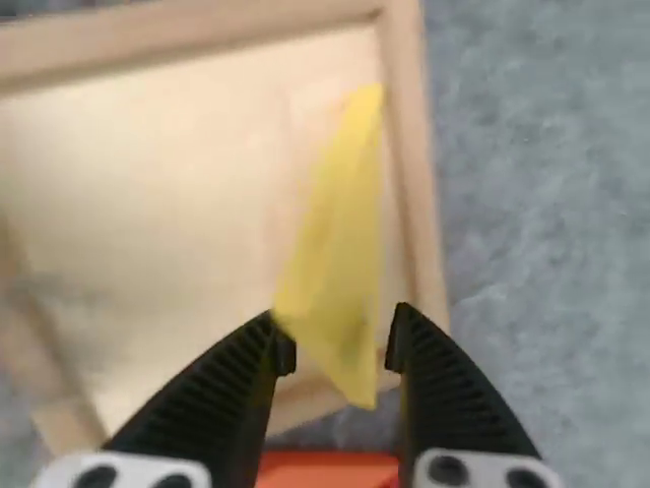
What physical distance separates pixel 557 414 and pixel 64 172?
233 millimetres

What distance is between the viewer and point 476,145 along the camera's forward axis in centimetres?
16.6

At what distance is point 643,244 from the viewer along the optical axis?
0.706 ft

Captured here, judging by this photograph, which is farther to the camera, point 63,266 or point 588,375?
point 588,375

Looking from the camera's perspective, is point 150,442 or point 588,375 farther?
point 588,375

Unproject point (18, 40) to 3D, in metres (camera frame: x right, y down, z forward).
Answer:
(-0.066, -0.044, 0.102)

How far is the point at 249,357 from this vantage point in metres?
0.10

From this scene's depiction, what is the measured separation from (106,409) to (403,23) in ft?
0.46

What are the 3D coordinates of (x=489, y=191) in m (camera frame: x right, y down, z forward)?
(0.063, -0.017, 0.173)

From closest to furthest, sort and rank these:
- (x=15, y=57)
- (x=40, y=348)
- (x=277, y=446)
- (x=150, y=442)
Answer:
(x=150, y=442) → (x=15, y=57) → (x=40, y=348) → (x=277, y=446)

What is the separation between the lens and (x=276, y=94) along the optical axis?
12.9 centimetres

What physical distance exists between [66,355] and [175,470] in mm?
72

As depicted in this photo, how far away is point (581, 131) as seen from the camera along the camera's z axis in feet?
0.60

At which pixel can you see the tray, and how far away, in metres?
(406,153), 0.146 metres

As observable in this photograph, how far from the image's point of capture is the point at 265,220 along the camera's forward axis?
0.14 meters

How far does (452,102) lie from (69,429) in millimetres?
154

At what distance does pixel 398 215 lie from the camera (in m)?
0.16

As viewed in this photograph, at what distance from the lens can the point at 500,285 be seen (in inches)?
7.38
